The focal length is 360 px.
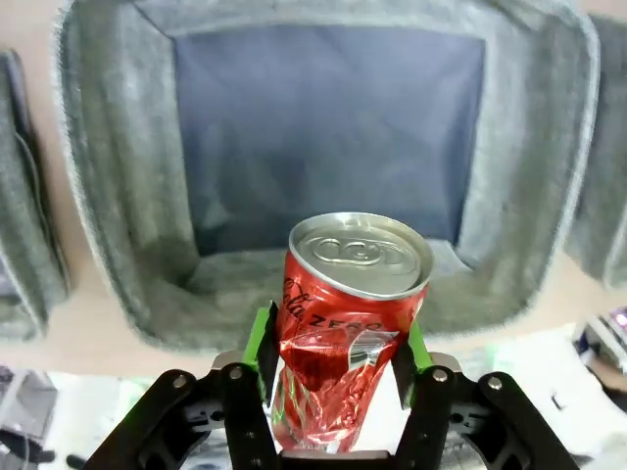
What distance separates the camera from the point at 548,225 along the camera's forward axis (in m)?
0.20

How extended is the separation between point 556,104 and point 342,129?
14.5 centimetres

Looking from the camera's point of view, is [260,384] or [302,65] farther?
[302,65]

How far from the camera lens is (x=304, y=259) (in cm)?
11.3

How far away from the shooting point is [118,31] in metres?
0.16

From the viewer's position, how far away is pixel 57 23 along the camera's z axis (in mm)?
105

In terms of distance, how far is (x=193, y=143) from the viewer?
0.22m

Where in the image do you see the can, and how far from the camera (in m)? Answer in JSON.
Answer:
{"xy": [348, 323], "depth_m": 0.112}

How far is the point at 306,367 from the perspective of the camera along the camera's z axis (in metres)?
0.12

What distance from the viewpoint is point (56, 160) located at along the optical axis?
0.693 ft

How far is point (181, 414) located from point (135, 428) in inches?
0.61

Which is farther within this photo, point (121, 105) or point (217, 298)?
point (217, 298)

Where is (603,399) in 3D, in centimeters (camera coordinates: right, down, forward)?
(46.3, 26.0, 39.3)

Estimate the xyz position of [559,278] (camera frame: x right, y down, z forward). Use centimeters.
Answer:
(26.8, 4.4, 32.8)

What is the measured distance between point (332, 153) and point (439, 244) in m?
0.12

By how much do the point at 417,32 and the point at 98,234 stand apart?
0.23 meters

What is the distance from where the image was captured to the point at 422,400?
93 mm

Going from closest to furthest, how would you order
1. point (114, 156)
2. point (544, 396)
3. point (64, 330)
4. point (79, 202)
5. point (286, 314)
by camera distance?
1. point (286, 314)
2. point (79, 202)
3. point (114, 156)
4. point (64, 330)
5. point (544, 396)
